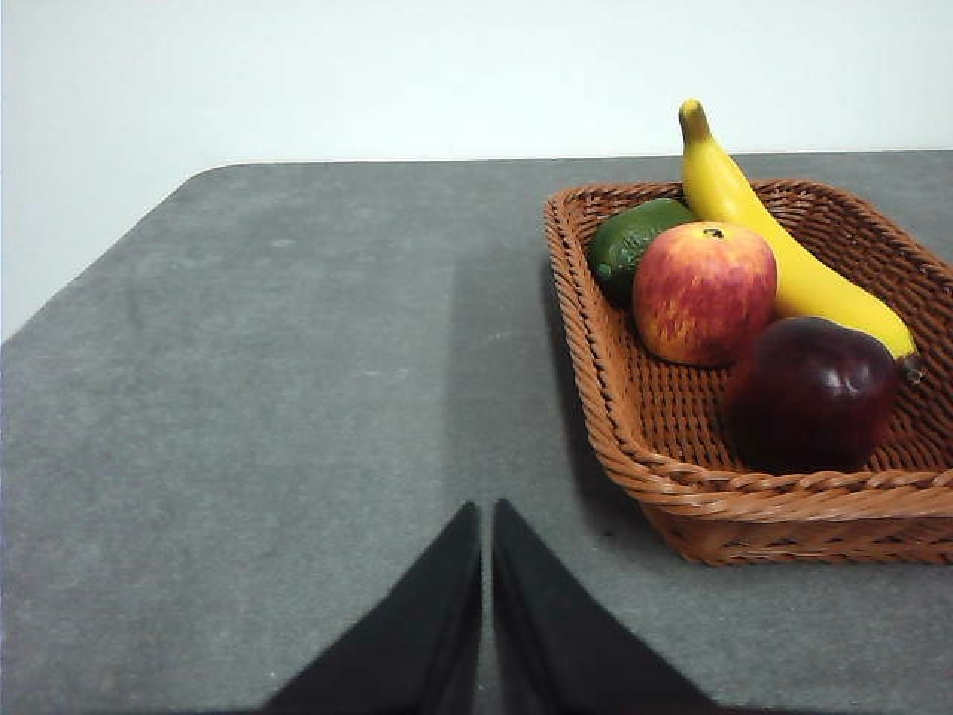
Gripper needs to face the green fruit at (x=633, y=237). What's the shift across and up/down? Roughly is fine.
right: 3 inches, up: 0 inches
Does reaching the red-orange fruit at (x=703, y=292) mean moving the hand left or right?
right
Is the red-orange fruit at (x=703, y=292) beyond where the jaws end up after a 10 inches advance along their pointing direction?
no
